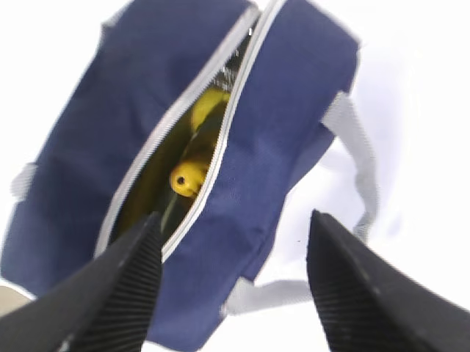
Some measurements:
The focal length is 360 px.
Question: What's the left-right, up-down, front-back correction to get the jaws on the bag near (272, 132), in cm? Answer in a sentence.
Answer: Move 2.1 cm to the right, 1.3 cm up and 7.0 cm forward.

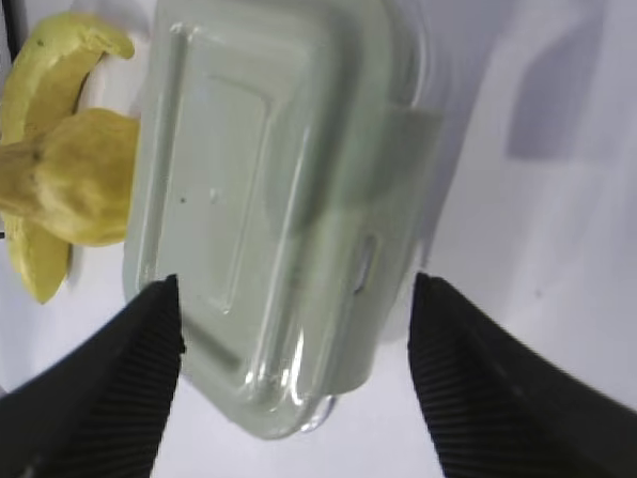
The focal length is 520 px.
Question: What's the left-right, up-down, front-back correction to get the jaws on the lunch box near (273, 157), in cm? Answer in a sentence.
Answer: Move 0.5 cm to the left, 2.5 cm up and 3.7 cm forward.

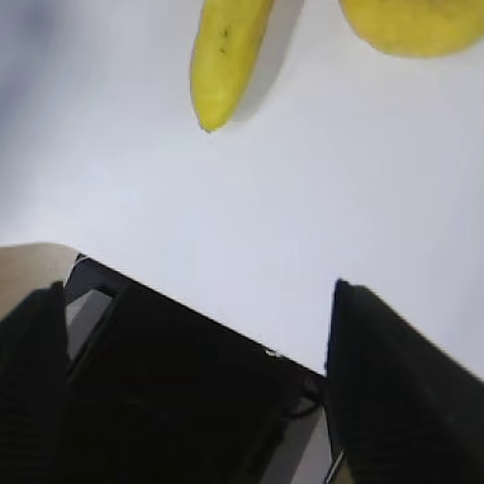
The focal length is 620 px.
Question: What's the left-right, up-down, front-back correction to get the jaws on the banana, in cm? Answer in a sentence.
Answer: Move 2.3 cm to the right, 3.5 cm up and 19.5 cm forward.

